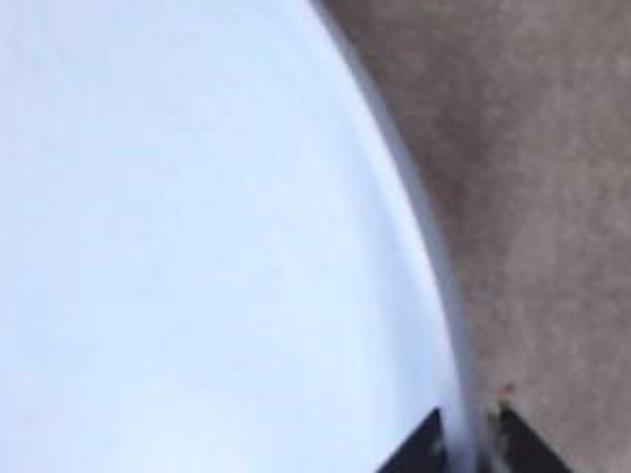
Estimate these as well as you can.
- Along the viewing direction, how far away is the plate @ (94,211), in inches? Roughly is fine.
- Roughly 8 inches.
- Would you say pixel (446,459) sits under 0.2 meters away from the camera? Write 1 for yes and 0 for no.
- 1
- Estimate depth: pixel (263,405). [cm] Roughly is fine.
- Looks like 17 centimeters.
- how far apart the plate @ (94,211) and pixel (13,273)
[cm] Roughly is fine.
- Around 3 centimeters, point to point.
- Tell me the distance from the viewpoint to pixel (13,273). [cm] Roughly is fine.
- Looks like 21 centimeters.
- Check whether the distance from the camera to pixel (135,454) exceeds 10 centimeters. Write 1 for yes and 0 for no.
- 1
